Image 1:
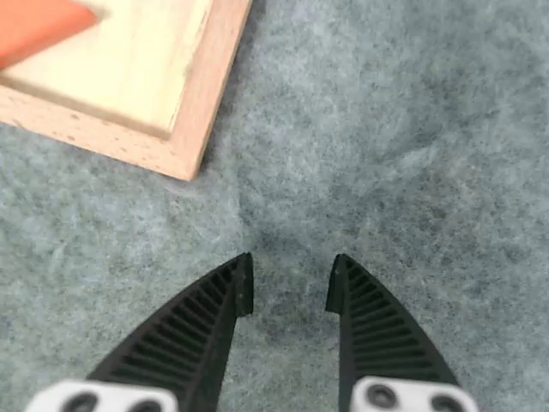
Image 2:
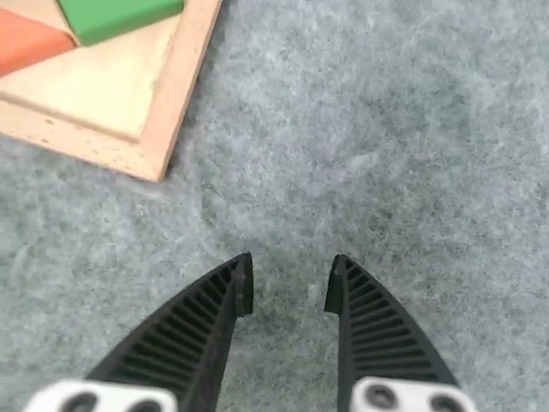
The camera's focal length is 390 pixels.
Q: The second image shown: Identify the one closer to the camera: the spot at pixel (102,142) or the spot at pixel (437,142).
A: The spot at pixel (102,142) is nearer the lens.
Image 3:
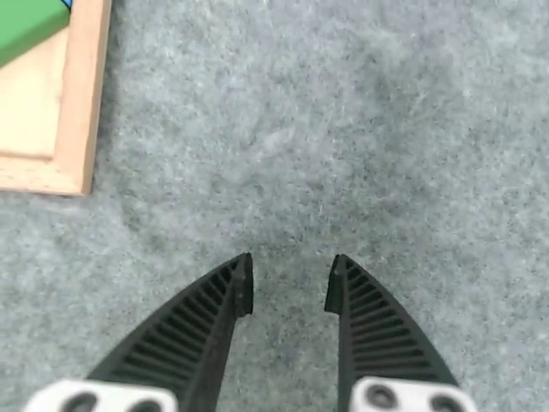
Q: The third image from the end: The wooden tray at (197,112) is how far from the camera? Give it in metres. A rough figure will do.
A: 0.11 m from the camera.
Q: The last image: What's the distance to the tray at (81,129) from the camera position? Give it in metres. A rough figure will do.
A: Maybe 0.12 m.
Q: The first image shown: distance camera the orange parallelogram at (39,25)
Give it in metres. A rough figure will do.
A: Depth: 0.10 m.
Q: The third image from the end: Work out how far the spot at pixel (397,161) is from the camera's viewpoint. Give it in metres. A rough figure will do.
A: It's 0.13 m away.
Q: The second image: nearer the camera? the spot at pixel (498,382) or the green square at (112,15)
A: That's the green square at (112,15).
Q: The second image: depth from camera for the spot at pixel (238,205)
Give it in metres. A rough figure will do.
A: It's 0.13 m away.
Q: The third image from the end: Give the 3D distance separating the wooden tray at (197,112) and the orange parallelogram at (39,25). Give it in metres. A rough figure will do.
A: They're about 0.05 m apart.
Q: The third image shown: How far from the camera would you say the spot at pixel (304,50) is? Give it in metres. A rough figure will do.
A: Depth: 0.15 m.
